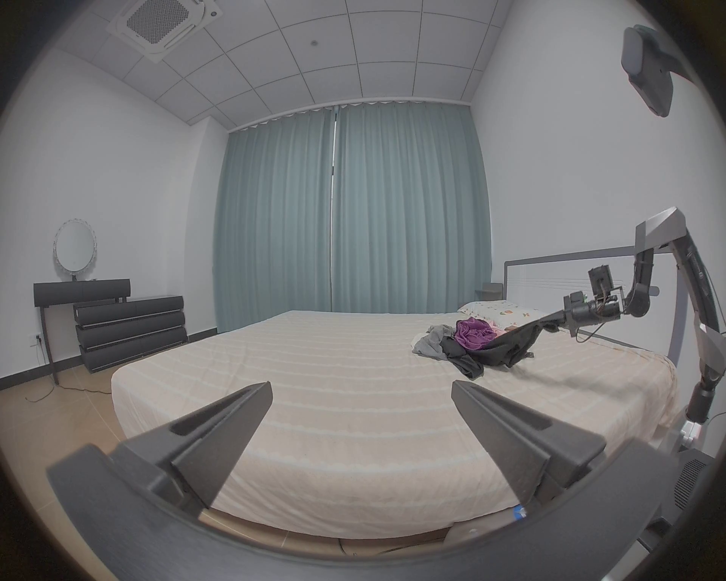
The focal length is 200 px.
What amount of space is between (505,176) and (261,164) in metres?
2.709

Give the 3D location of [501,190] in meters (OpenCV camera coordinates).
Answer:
(1.325, -0.950, 1.499)

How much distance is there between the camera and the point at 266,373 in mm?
552

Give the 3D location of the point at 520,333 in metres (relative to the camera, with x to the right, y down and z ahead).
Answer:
(0.460, 0.125, 0.468)

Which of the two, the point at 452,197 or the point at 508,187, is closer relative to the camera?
the point at 508,187

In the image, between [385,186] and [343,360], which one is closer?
[343,360]

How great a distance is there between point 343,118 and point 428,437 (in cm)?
284.4

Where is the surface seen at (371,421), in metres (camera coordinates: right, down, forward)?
(0.020, 0.277, 0.366)

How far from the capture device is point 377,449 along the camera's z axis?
0.947 feet

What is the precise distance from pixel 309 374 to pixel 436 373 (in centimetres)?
39.8

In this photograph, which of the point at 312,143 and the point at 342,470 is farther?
the point at 312,143

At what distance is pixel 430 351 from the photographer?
2.279ft

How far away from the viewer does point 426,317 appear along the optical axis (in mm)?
1439

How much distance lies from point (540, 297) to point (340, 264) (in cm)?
175.3

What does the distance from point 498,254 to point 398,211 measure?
1.096 m

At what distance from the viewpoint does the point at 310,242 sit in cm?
202.3

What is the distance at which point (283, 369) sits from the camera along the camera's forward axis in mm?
590

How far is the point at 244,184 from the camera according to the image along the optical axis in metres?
2.083

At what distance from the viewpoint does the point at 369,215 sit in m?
1.936

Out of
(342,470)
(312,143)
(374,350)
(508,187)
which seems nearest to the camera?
(342,470)

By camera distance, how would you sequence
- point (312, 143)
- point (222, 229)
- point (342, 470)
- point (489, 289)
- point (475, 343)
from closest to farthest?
1. point (342, 470)
2. point (475, 343)
3. point (489, 289)
4. point (312, 143)
5. point (222, 229)

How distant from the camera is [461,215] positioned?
1839 millimetres

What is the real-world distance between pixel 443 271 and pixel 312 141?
82.95 inches
